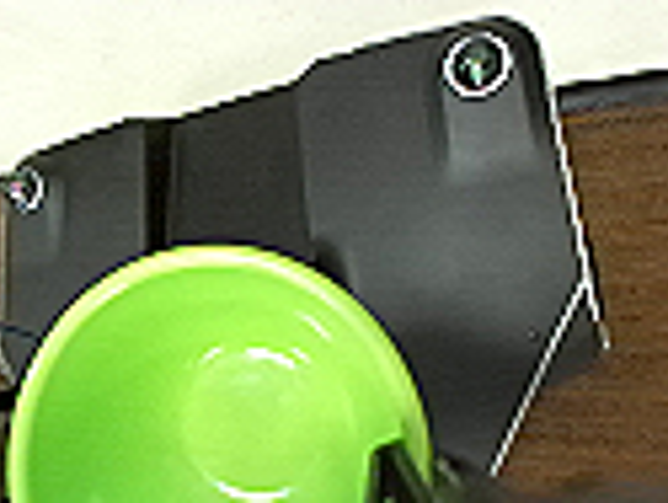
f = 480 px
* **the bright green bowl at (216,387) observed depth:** 0.178 meters
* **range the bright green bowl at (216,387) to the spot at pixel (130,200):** 0.424 meters
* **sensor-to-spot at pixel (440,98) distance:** 0.426 meters
